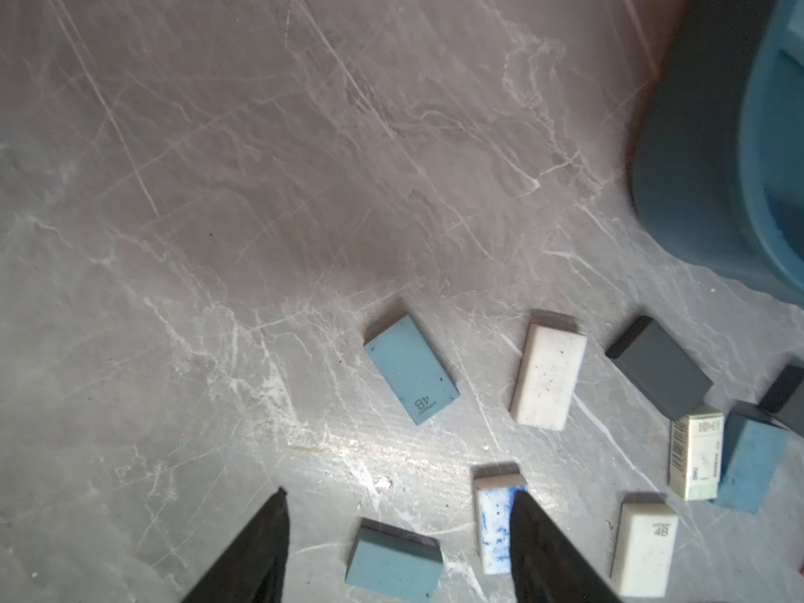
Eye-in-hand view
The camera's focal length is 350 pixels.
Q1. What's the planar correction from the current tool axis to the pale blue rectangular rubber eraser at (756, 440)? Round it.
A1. The in-plane displacement from the gripper axis to the pale blue rectangular rubber eraser at (756, 440) amounts to 0.17 meters right and 0.04 meters down.

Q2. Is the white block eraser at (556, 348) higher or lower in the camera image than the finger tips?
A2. In the camera image, the white block eraser at (556, 348) appears higher than the finger tips.

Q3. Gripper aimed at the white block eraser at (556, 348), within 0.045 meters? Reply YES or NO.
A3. NO

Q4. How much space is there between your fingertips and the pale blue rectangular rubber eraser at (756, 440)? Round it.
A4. The pale blue rectangular rubber eraser at (756, 440) sits 0.19 meters from the gripper's fingertips.

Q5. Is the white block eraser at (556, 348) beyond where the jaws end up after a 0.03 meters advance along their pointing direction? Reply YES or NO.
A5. YES

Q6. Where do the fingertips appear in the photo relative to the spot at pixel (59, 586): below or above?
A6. The fingertips appear above the spot at pixel (59, 586) in the photo.

